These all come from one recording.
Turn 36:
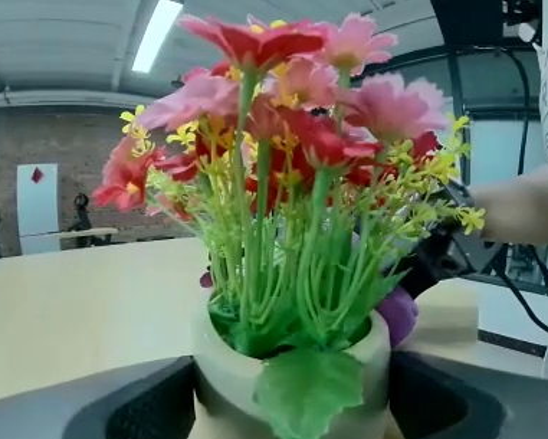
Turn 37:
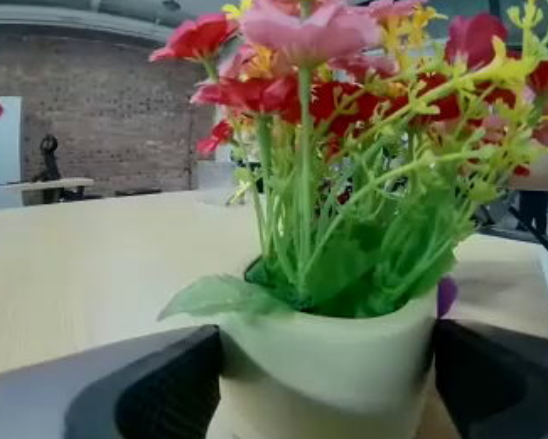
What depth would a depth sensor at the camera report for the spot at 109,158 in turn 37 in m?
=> It's roughly 3.24 m from the lens.
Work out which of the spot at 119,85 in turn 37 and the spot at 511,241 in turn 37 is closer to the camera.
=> That would be the spot at 511,241 in turn 37.
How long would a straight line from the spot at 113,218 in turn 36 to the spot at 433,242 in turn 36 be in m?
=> It's about 4.02 m.
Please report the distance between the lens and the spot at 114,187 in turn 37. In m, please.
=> Roughly 3.36 m.
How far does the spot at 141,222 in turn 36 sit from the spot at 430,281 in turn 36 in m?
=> 4.03 m
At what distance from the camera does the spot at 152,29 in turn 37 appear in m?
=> The camera is 2.81 m from the spot at 152,29 in turn 37.
